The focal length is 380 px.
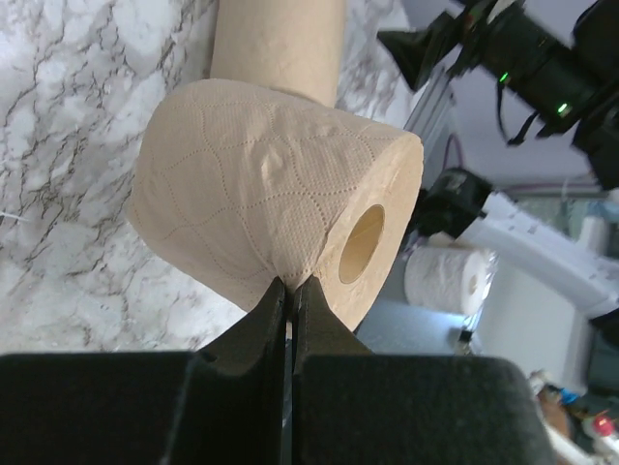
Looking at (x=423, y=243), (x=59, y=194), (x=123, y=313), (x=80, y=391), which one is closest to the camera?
(x=80, y=391)

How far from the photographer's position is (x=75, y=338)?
288mm

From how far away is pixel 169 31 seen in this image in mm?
320

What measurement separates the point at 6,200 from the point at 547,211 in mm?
940

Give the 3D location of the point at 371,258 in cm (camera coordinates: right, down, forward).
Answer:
(3.0, 1.0, 19.2)

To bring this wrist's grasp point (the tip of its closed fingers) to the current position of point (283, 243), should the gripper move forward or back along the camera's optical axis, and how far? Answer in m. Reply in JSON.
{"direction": "back", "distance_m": 0.018}

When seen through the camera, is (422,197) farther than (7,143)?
Yes

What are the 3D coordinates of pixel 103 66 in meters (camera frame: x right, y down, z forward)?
(-0.159, -0.130, 0.286)

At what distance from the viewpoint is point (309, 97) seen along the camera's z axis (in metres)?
0.31

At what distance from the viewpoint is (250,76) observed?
296 millimetres

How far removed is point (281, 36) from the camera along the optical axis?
0.29 metres

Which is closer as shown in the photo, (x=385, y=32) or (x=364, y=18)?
(x=385, y=32)

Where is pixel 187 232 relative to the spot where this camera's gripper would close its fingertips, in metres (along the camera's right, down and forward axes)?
(-0.043, -0.021, 0.002)

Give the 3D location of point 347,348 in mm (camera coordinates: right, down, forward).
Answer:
(7, 23, 79)

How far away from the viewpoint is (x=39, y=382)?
3.2cm

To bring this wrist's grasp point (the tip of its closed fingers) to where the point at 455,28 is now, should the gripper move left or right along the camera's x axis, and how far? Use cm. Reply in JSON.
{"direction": "right", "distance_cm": 13.1}

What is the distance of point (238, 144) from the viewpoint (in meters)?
0.14

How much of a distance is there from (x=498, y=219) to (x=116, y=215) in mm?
429

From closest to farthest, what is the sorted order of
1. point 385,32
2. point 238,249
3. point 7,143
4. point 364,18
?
point 238,249, point 7,143, point 385,32, point 364,18

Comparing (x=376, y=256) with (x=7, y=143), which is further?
(x=7, y=143)

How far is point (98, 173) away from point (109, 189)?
1.4 cm

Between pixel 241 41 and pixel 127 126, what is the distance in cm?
11.4

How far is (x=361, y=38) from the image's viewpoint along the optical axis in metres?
0.52

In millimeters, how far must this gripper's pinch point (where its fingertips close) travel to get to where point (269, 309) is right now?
44

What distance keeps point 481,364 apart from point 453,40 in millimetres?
377

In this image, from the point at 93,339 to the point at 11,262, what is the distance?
0.273 feet

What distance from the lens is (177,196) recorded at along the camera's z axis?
15.0 centimetres
